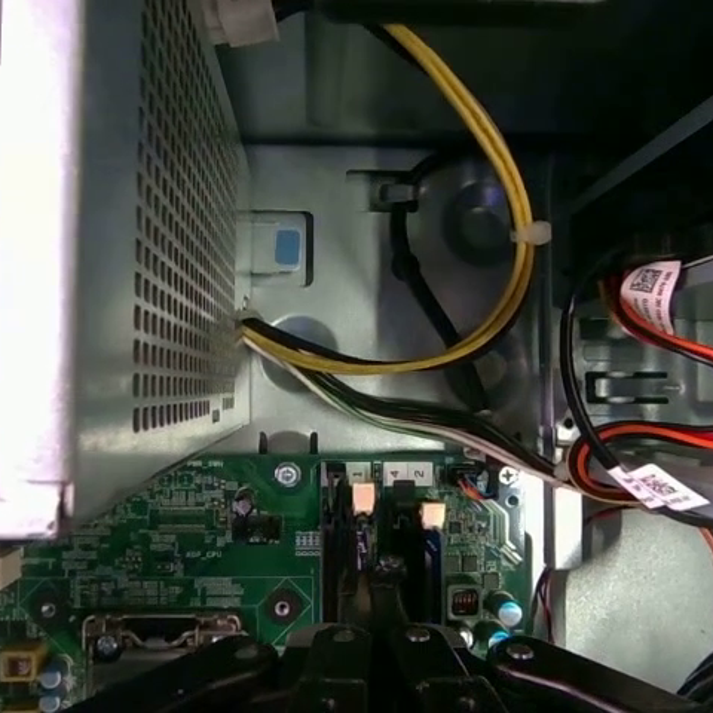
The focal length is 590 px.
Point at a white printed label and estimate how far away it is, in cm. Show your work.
Position in the image: (649, 285)
Endpoints: (645, 320), (652, 263)
Apparent span = √((652 − 645)² + (320 − 263)²) = 57 px
Physical span ≈ 1.4 cm
Depth = focal length × physical span ÷ apparent span = 590 × 1.4 ÷ 57 = 14.5 cm
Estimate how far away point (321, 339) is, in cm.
20.7
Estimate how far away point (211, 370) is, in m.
0.13
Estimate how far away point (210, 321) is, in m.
0.13
